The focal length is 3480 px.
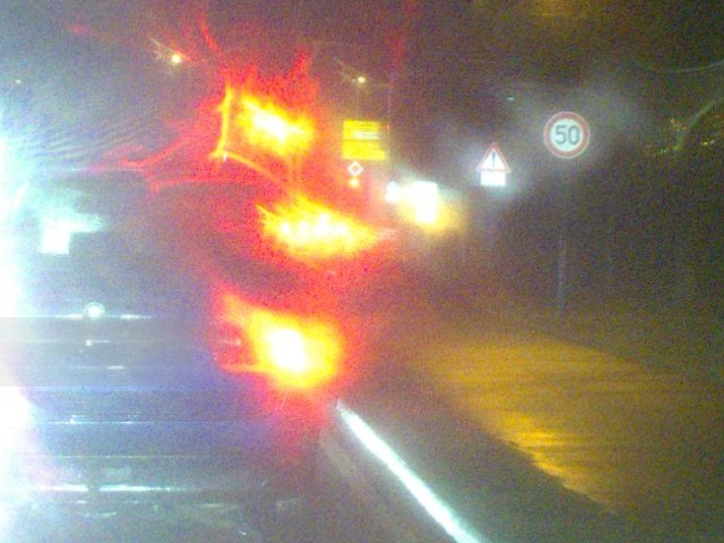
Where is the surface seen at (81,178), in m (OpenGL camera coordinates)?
(-1.06, 0.35, -13.10)

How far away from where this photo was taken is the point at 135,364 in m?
13.0

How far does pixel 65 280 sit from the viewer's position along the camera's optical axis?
42.4ft

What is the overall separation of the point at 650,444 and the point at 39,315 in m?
32.5

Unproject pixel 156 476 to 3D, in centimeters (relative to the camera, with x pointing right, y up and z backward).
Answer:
(-76, -76, -1292)

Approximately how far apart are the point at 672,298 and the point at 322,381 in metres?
32.1

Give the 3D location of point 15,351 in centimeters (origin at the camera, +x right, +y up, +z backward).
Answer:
(-129, -29, -1297)

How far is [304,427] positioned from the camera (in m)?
13.1

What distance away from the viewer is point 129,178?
1318 cm

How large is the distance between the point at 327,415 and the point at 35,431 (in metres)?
1.10

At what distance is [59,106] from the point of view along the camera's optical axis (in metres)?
13.0

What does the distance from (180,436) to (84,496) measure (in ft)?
1.38

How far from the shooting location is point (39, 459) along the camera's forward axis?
12915 millimetres

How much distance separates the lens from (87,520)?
12943 millimetres

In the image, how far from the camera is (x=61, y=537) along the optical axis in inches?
510

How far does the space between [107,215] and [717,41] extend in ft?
107

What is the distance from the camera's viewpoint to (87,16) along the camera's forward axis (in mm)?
12824

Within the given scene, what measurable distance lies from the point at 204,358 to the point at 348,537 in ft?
2.80
